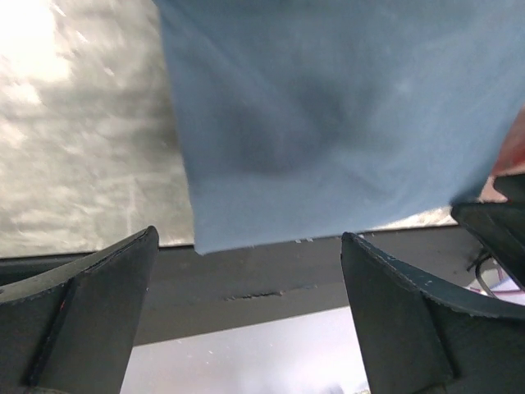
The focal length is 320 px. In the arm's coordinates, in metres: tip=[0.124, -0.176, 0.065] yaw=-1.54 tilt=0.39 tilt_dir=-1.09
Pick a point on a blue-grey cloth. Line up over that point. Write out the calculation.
Blue-grey cloth: pixel (332, 116)
Spot straight below the gripper: (222, 175)
Gap right in the picture ≈ 0.066 m
Gap up in the picture ≈ 0.028 m
Picture right, in the arm's axes = (cos(yaw), sin(yaw)) = (cos(-1.54), sin(-1.54)) = (0.031, -1.000)
Picture up, in the arm's axes = (-sin(yaw), cos(yaw)) = (1.000, 0.031)
Move = gap right * picture right + gap up * picture up = 0.066 * (0.031, -1.000) + 0.028 * (1.000, 0.031) = (0.030, -0.065) m
New position = tip + move = (0.124, -0.176) + (0.030, -0.065) = (0.154, -0.241) m
Length of the move = sqrt(0.030^2 + (-0.065)^2) = 0.072 m
Lined up before moving (within 0.02 m)? 0.072 >= 0.02, so no
